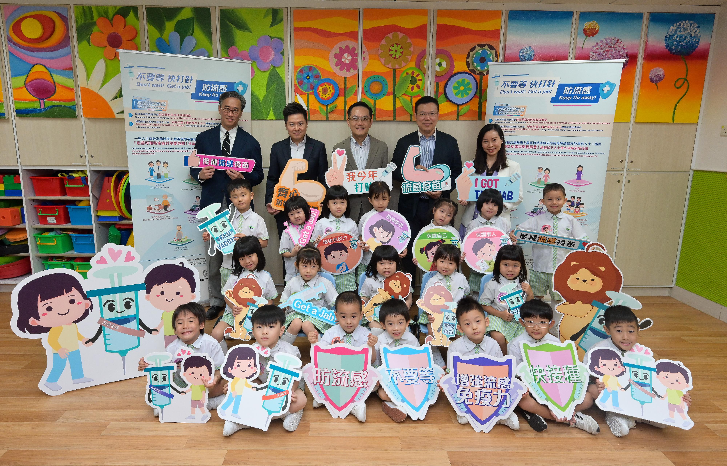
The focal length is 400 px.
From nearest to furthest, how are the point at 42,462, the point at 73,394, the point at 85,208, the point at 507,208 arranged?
the point at 42,462 < the point at 73,394 < the point at 507,208 < the point at 85,208

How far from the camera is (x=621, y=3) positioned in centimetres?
396

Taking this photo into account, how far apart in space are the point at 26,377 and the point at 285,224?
2.07 m

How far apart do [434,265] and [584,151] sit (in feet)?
6.69

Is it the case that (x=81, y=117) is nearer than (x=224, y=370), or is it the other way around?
(x=224, y=370)

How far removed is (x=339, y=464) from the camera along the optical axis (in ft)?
6.61

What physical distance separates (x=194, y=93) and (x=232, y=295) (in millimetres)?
2048

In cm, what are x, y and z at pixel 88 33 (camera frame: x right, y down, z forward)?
(-269, -195, 393)

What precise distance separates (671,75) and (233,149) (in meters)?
4.44

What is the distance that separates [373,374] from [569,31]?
386 cm

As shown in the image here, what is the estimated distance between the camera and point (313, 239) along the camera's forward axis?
332 cm

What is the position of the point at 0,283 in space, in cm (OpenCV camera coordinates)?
(-389, 54, 431)

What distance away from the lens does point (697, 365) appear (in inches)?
121

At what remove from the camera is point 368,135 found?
146 inches

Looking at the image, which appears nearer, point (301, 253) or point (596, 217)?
point (301, 253)

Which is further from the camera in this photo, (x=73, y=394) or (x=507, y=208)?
(x=507, y=208)

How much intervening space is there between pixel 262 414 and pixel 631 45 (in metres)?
4.72

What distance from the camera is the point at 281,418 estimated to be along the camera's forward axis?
2.37m

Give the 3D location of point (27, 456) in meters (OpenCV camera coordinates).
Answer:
(-1.72, 1.15, 2.06)

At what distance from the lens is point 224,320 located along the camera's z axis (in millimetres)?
2920

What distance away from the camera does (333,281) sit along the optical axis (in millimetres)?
3037

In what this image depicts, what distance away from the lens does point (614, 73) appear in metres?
3.70

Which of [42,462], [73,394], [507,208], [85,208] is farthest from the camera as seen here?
[85,208]
